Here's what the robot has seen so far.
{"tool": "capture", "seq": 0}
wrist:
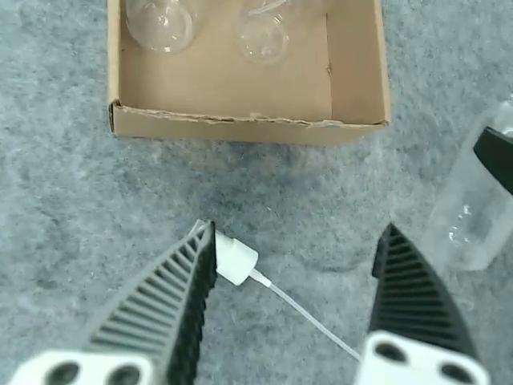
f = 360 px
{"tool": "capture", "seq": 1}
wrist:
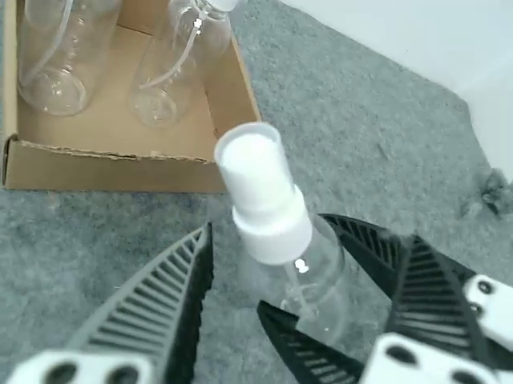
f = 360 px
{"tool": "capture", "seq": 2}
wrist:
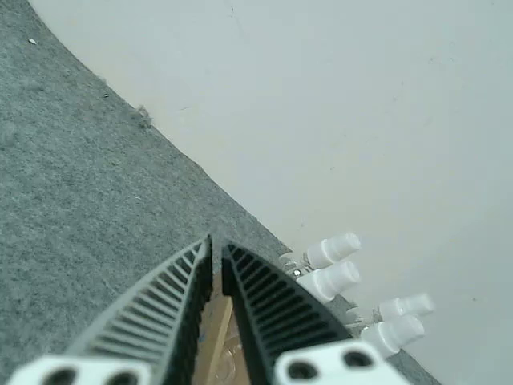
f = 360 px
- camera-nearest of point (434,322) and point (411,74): Point (411,74)
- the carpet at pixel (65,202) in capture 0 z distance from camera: 204 mm
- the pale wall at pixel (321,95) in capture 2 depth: 441 mm
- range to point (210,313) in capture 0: 220 mm
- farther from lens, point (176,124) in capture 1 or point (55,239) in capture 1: Point (176,124) in capture 1
